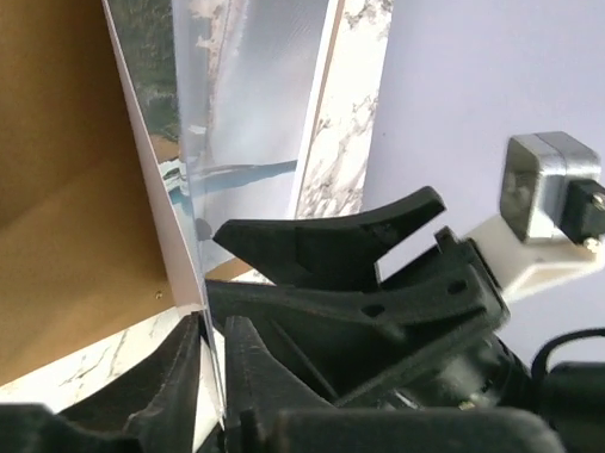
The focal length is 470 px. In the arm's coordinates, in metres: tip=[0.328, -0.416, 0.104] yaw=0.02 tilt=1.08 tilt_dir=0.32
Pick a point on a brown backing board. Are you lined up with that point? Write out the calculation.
Brown backing board: pixel (51, 266)
Going straight down, the gripper lands at: (43, 261)
Gap right in the image ~ 0.004 m
Gap up in the image ~ -0.004 m
Image right, in the arm's axes = (cos(yaw), sin(yaw)) = (cos(0.02), sin(0.02)) = (1.000, 0.020)
Image up, in the arm's axes = (-sin(yaw), cos(yaw)) = (-0.020, 1.000)
Move = gap right * image right + gap up * image up = 0.004 * (1.000, 0.020) + (-0.004) * (-0.020, 1.000) = (0.004, -0.004) m
New position = tip + move = (0.328, -0.416) + (0.004, -0.004) = (0.332, -0.420) m
Length of the move = sqrt(0.004**2 + (-0.004)**2) = 0.006 m
Lined up (within 0.02 m)? 0.006 < 0.02, so yes
